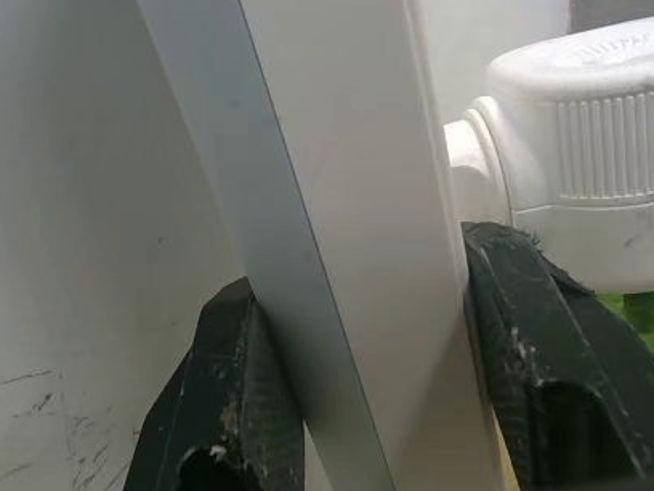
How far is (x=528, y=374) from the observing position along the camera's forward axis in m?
0.063

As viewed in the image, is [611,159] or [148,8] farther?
[611,159]

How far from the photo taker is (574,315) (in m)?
0.071

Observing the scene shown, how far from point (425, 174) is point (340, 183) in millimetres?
10

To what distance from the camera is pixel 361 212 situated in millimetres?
71

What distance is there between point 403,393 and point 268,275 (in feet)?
0.076

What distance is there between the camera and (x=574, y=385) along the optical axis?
0.061 meters

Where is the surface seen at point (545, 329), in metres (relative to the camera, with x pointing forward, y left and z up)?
(0.066, -0.023, -0.009)

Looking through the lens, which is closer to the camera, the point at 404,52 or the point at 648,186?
the point at 404,52

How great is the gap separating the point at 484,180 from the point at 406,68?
35 millimetres

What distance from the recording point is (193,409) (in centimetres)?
6.8

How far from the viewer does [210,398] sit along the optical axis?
68 mm

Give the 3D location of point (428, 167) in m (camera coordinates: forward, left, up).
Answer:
(0.073, -0.012, 0.009)

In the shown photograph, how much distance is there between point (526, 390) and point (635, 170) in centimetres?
4.5

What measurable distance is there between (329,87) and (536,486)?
0.048m

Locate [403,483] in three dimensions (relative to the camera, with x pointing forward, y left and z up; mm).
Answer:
(91, -11, -34)

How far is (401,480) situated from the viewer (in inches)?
3.56

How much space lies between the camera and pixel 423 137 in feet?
0.234

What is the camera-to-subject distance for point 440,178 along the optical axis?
0.243 feet

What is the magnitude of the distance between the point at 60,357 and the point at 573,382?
9.3 cm
